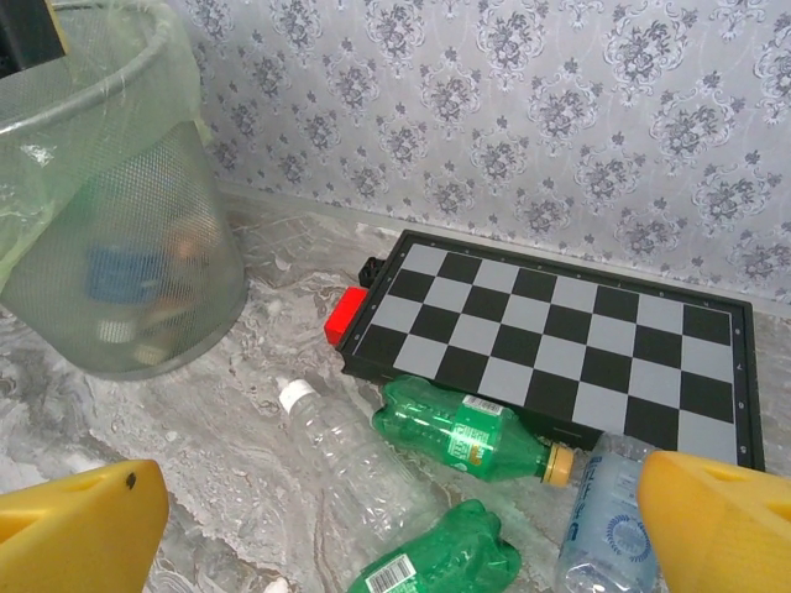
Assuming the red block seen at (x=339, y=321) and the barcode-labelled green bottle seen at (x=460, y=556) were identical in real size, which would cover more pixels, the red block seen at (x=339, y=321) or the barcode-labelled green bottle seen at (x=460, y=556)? the barcode-labelled green bottle
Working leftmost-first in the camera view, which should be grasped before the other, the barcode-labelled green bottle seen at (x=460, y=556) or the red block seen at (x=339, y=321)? the red block
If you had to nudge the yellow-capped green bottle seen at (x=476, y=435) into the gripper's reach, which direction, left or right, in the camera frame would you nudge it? left
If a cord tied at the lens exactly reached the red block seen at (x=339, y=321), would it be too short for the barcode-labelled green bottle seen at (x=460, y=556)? no
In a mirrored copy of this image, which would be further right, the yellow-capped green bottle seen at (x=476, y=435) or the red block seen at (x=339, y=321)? the red block
